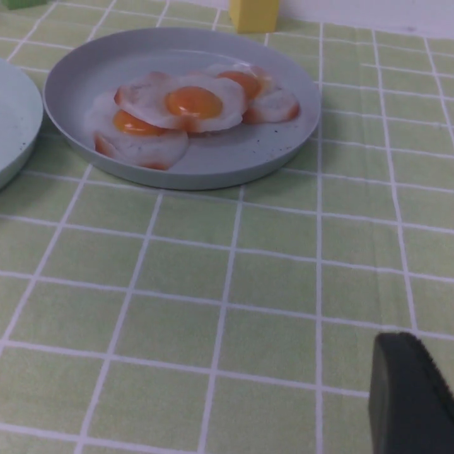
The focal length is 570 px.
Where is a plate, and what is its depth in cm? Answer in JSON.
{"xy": [231, 158], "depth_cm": 36.7}
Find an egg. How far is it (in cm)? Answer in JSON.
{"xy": [130, 140], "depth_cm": 36.3}
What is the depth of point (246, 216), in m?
0.333
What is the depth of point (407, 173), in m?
0.377
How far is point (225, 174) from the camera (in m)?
0.332
